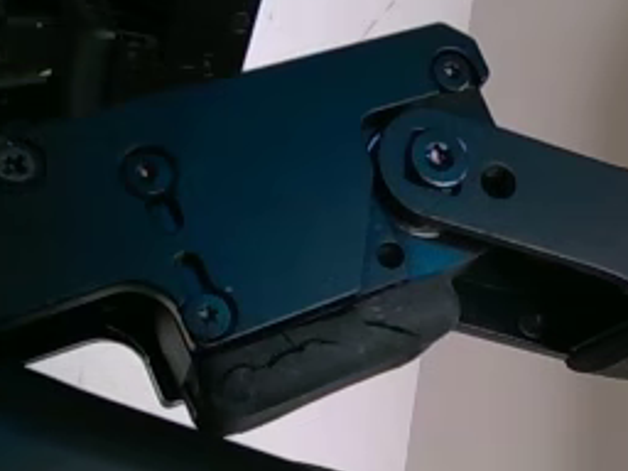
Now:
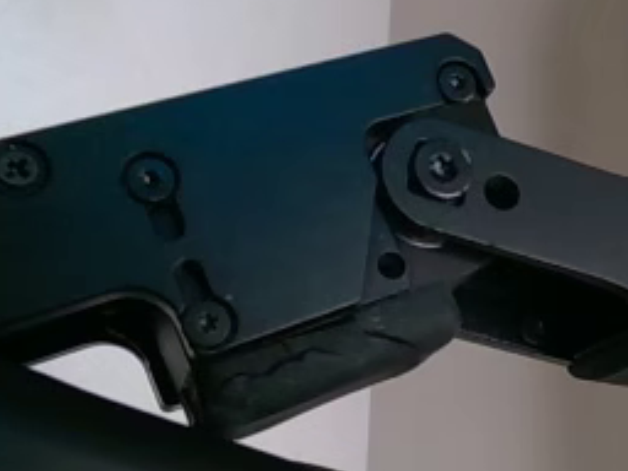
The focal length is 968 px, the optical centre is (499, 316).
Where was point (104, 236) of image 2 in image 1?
on the gripper
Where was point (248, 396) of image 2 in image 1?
on the gripper
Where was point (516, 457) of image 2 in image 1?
out of view
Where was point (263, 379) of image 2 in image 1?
on the gripper
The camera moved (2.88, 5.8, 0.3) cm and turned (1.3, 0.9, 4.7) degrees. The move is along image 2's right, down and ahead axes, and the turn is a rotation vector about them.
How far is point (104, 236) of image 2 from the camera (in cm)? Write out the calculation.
Match in image 1: it moves with the camera, so can't triangulate
Estimated depth ≈ 7.4 cm
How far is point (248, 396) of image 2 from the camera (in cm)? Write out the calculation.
Match in image 1: it moves with the camera, so can't triangulate
Estimated depth ≈ 7.9 cm
